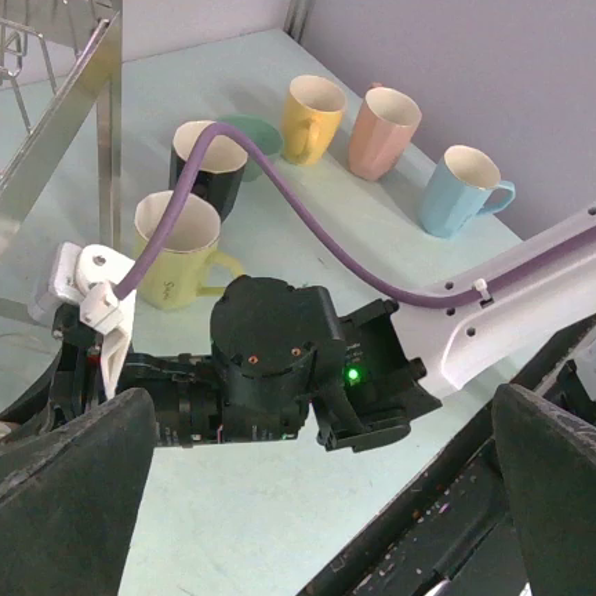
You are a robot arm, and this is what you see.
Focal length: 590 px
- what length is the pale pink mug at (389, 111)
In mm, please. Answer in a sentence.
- The overall length of the pale pink mug at (389, 111) works out to 128 mm.
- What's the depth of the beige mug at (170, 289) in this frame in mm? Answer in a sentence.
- Along the camera's viewing axis, the beige mug at (170, 289) is 607 mm out.
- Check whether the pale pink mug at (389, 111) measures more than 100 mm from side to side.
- Nope
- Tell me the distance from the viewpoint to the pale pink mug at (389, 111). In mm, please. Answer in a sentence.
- The pale pink mug at (389, 111) lies at roughly 825 mm from the camera.
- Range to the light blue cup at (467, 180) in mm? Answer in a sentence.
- Relative to the camera, the light blue cup at (467, 180) sits at a depth of 807 mm.
